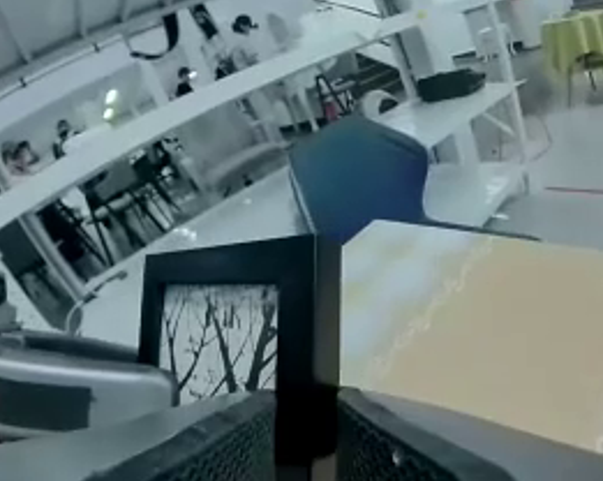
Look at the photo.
[request] Which has the lower depth value, the point at [486, 368] or the point at [329, 334]?
A) the point at [486, 368]
B) the point at [329, 334]
[reply] B)
[request] Which has the lower depth value, the point at [560, 292] or the point at [132, 317]?
A) the point at [560, 292]
B) the point at [132, 317]
[reply] A)
[request] Which has the lower depth value, the point at [509, 274] or the point at [581, 364]?
A) the point at [581, 364]
B) the point at [509, 274]
[reply] A)
[request] I want to know how far the point at [509, 274] is from the point at [486, 368].
A) 4.8 centimeters
B) 2.3 centimeters
C) 9.9 centimeters
[reply] C)
[request] distance camera the point at [294, 58]
A) 213.0 centimeters
B) 132.0 centimeters
C) 81.8 centimeters
[reply] C)
[request] Checking: how far is the point at [329, 334] from the point at [560, 292]?
A) 11.0 centimeters
B) 22.8 centimeters
[reply] B)
[request] How far is the point at [132, 317] away from the point at [294, 58]?
A) 75.6 centimeters
B) 20.8 centimeters
C) 10.9 centimeters
D) 39.7 centimeters
[reply] A)
